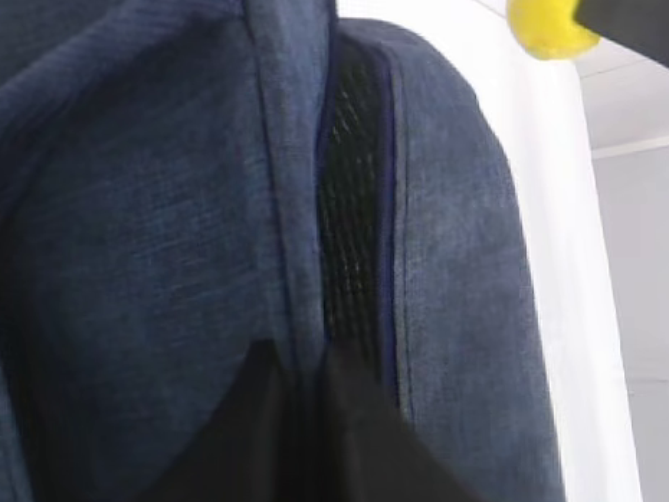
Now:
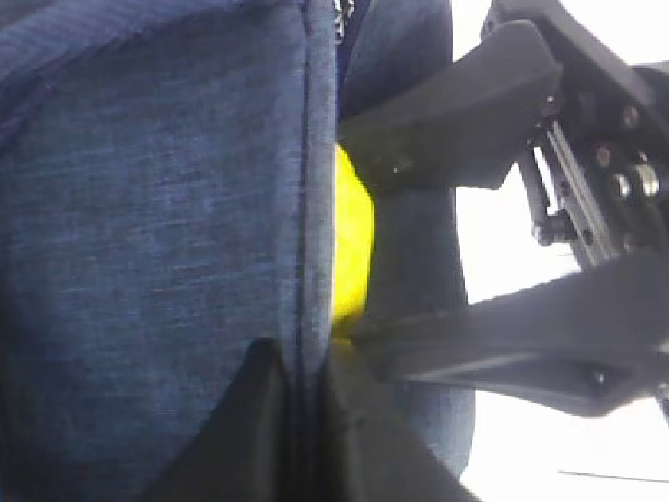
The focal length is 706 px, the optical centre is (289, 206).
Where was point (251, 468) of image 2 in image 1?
on the gripper
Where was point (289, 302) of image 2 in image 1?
moved
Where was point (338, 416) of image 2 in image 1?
on the gripper
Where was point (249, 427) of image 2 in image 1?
on the gripper
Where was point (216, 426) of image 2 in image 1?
on the gripper
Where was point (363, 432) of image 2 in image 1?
on the gripper
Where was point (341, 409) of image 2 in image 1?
on the gripper
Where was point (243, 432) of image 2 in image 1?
on the gripper
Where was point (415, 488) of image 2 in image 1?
on the gripper
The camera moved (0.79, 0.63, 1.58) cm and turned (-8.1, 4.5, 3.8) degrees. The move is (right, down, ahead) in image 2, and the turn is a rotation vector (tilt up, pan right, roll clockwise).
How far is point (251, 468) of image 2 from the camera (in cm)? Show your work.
In image 1: it moves with the camera, so can't triangulate
Depth by eye ≈ 8.0 cm
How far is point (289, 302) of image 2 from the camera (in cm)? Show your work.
In image 1: it moved, so can't triangulate
Depth by eye ≈ 11.2 cm
